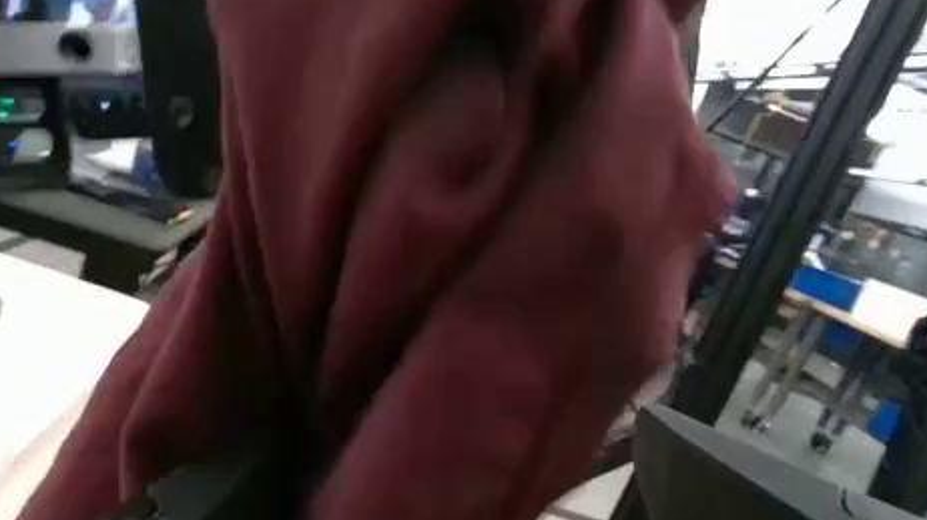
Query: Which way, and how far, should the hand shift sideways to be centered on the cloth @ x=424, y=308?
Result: 0.3 in to the left.
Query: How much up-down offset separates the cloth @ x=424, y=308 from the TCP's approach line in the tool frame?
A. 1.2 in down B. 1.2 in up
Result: B
